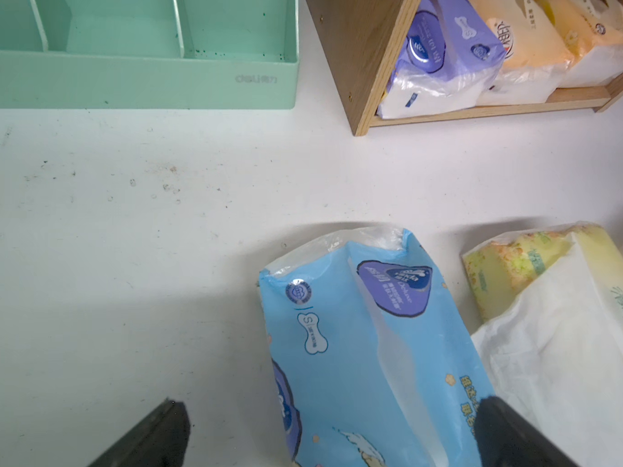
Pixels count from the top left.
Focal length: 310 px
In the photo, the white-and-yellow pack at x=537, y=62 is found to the right of the gripper.
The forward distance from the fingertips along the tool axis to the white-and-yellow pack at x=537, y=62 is 9.3 in.
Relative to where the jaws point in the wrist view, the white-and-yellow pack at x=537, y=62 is 3.8 in up.
